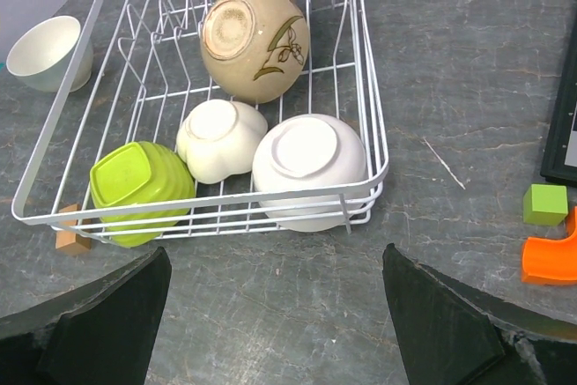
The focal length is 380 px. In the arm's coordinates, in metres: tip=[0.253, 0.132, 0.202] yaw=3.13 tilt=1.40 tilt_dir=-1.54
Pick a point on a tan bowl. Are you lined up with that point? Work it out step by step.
Tan bowl: at (256, 30)
Going straight down, the gripper lands at: (334, 344)
Offset right in the picture ≈ -0.040 m
Offset up in the picture ≈ 0.261 m
Picture right, in the arm's axes = (cos(yaw), sin(yaw)) = (cos(3.13), sin(3.13)) = (-1.000, 0.012)
Picture up, in the arm's axes = (-sin(yaw), cos(yaw)) = (-0.012, -1.000)
Move = offset right × picture right + offset up × picture up = -0.040 × (-1.000, 0.012) + 0.261 × (-0.012, -1.000) = (0.037, -0.261) m
Goal = tip + move = (0.253, 0.132) + (0.037, -0.261) = (0.290, -0.129) m
Length of the move = √(0.037² + (-0.261)²) = 0.264 m
Lined up (within 0.02 m)? 0.264 ≥ 0.02, so no
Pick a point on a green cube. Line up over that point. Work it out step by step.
Green cube: at (543, 202)
Going straight down, the gripper lands at: (334, 344)
Offset right in the picture ≈ 0.175 m
Offset up in the picture ≈ 0.095 m
Picture right, in the arm's axes = (cos(yaw), sin(yaw)) = (cos(3.13), sin(3.13)) = (-1.000, 0.012)
Picture up, in the arm's axes = (-sin(yaw), cos(yaw)) = (-0.012, -1.000)
Move = offset right × picture right + offset up × picture up = 0.175 × (-1.000, 0.012) + 0.095 × (-0.012, -1.000) = (-0.176, -0.093) m
Goal = tip + move = (0.253, 0.132) + (-0.176, -0.093) = (0.077, 0.039) m
Length of the move = √((-0.176)² + (-0.093)²) = 0.199 m
Lined up before moving (within 0.02 m)? 0.199 ≥ 0.02, so no
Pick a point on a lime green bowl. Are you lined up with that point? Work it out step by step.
Lime green bowl: at (139, 175)
Going straight down, the gripper lands at: (334, 344)
Offset right in the picture ≈ -0.163 m
Offset up in the picture ≈ 0.145 m
Picture right, in the arm's axes = (cos(yaw), sin(yaw)) = (cos(3.13), sin(3.13)) = (-1.000, 0.012)
Picture up, in the arm's axes = (-sin(yaw), cos(yaw)) = (-0.012, -1.000)
Move = offset right × picture right + offset up × picture up = -0.163 × (-1.000, 0.012) + 0.145 × (-0.012, -1.000) = (0.161, -0.147) m
Goal = tip + move = (0.253, 0.132) + (0.161, -0.147) = (0.414, -0.015) m
Length of the move = √(0.161² + (-0.147)²) = 0.218 m
Lined up (within 0.02 m)? 0.218 ≥ 0.02, so no
